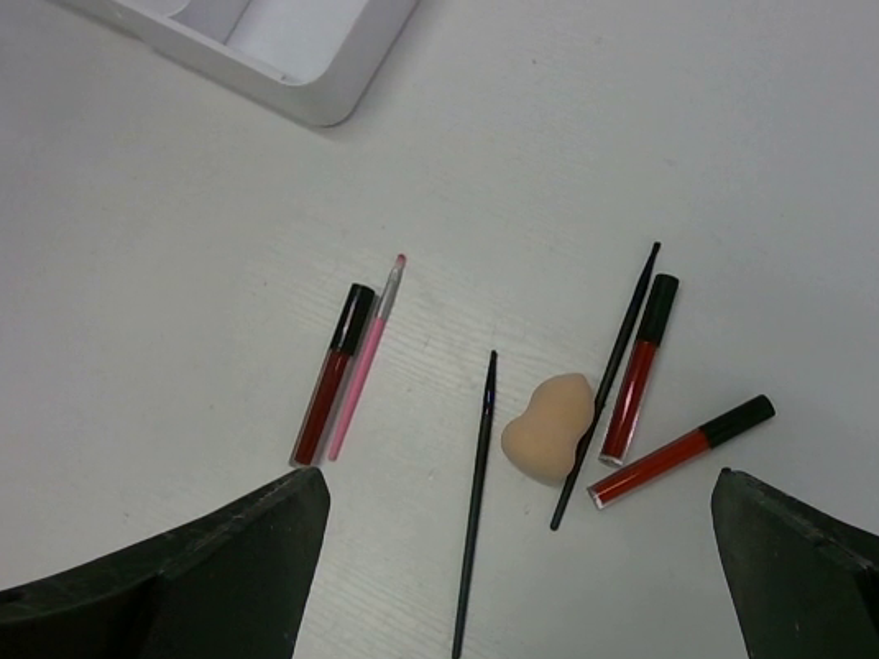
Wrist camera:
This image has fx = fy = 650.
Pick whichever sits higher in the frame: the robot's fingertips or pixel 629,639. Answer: The robot's fingertips.
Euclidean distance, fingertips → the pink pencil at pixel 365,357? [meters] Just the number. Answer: 0.219
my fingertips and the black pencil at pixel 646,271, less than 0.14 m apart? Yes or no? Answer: No.
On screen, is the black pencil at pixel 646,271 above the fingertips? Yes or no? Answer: Yes.
